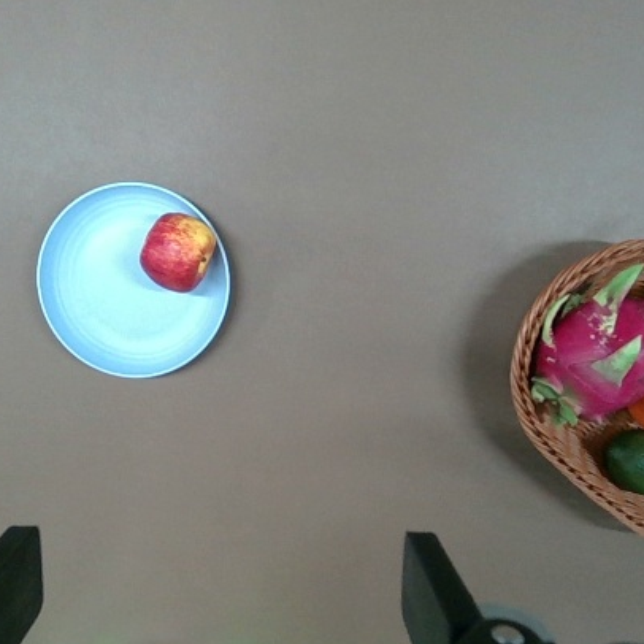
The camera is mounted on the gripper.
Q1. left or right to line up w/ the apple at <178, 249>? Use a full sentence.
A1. Horizontally, the apple at <178, 249> is offset from the gripper to the left.

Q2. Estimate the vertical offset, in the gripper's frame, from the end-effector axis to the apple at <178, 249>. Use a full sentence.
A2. The up/down offset of the apple at <178, 249> from the tool axis, in the gripper's frame, is 4 inches up.

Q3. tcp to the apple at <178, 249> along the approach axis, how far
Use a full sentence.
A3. The gripper's remaining advance to be level with the apple at <178, 249> is 16 inches.

